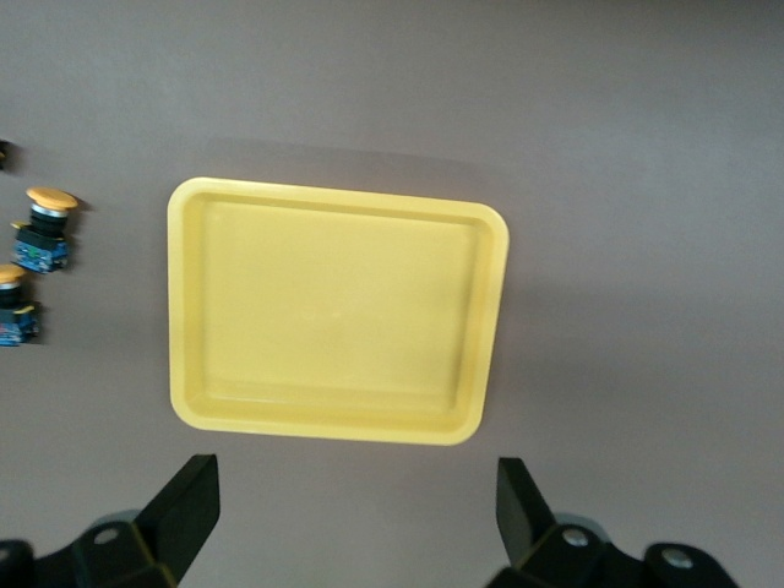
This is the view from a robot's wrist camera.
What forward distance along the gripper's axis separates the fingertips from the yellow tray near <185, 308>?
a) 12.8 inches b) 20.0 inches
a) 12.8 inches
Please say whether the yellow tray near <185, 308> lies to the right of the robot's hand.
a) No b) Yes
a) No
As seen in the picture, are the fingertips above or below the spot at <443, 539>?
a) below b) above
b) above
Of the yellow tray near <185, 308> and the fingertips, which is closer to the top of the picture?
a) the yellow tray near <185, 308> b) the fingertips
a) the yellow tray near <185, 308>
